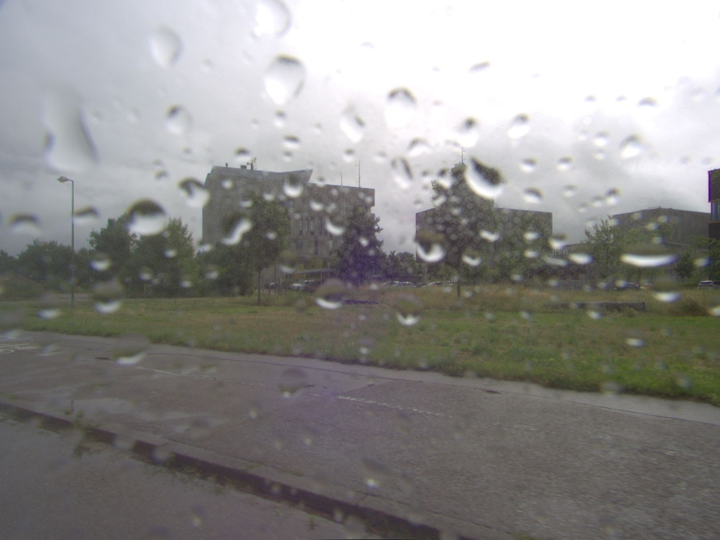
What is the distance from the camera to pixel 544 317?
56.8 ft

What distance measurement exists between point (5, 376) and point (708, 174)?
21.6 meters

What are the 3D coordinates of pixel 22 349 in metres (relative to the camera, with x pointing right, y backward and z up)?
(-6.80, -8.98, -1.54)

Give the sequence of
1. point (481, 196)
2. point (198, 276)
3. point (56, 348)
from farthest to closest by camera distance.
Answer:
point (198, 276) → point (481, 196) → point (56, 348)

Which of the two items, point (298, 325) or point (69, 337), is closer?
point (69, 337)

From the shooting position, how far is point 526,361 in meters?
7.08

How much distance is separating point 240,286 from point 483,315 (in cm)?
3746

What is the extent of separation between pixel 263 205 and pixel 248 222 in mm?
1412

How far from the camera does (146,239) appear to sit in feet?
161

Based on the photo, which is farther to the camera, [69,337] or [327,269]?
[327,269]

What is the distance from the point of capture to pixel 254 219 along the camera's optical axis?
27540 millimetres

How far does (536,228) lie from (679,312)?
3580cm

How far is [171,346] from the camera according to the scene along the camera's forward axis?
936 cm

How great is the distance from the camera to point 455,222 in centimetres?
2073

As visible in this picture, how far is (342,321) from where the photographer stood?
15340 mm

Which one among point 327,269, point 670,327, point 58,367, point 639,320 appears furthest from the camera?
point 327,269

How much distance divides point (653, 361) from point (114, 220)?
117ft

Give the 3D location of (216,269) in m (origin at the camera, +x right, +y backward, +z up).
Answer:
(-16.58, -51.37, 0.08)

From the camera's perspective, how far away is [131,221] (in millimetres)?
33781

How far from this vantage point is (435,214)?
76.5 ft

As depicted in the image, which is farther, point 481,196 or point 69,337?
point 481,196

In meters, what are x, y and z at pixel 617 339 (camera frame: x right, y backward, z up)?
(5.59, -9.50, -1.46)

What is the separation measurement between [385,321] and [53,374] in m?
9.97
